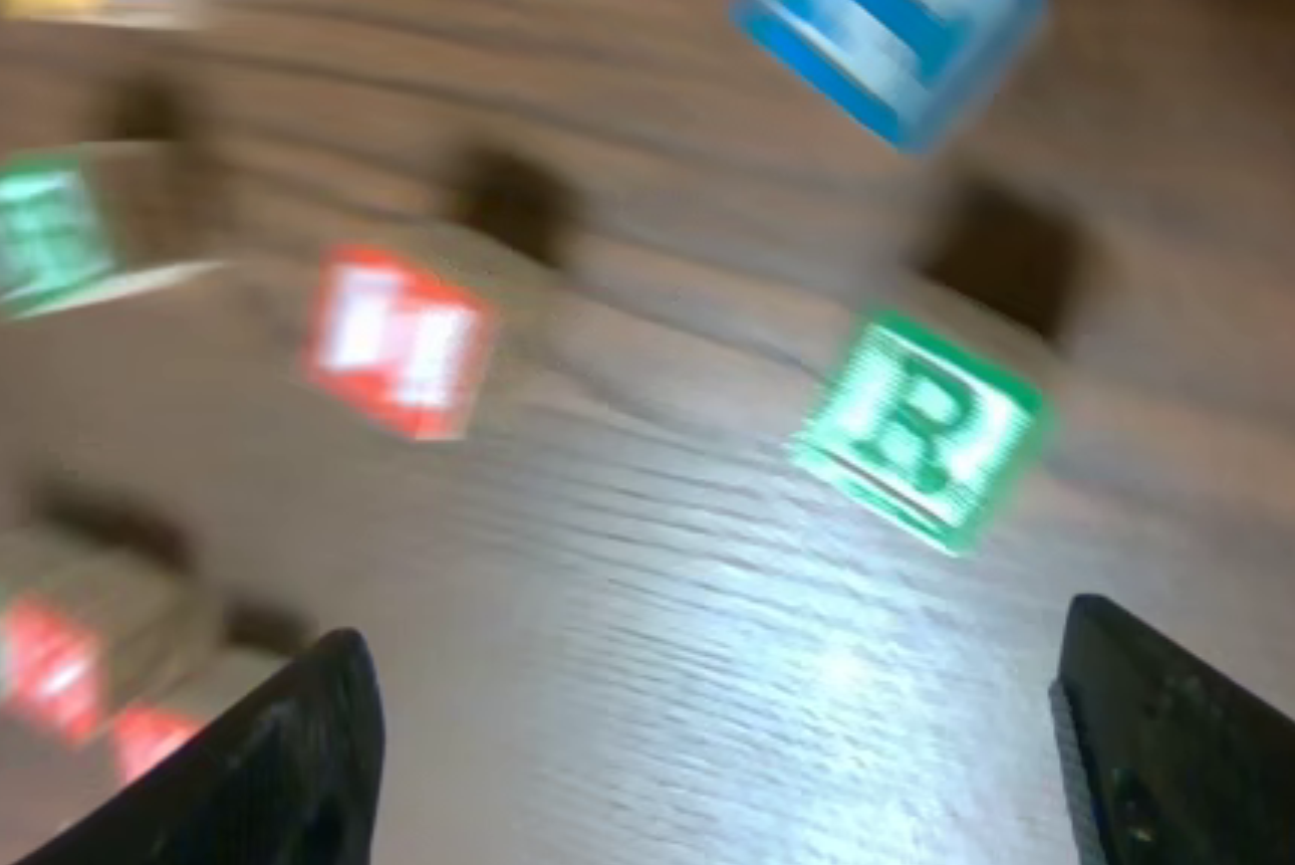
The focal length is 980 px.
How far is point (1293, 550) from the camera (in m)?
0.160
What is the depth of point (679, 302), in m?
0.189
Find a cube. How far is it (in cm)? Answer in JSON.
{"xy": [79, 227], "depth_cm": 20.1}
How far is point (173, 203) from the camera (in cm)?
22.1
